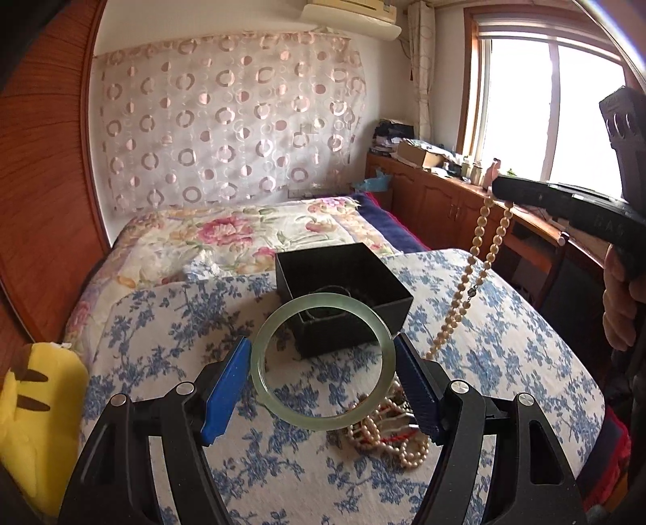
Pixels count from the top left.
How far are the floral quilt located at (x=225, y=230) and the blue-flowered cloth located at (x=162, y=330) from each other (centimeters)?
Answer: 92.9
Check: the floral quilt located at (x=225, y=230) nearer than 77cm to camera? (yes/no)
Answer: no
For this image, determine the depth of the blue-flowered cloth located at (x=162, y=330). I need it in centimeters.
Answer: 26.1
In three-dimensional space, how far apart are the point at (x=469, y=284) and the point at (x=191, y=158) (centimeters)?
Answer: 202.7
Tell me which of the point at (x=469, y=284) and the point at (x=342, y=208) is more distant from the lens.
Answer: point at (x=342, y=208)
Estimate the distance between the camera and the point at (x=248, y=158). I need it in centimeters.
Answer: 181.9
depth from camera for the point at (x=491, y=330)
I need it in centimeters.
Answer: 29.6
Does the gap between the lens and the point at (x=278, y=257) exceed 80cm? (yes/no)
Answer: no
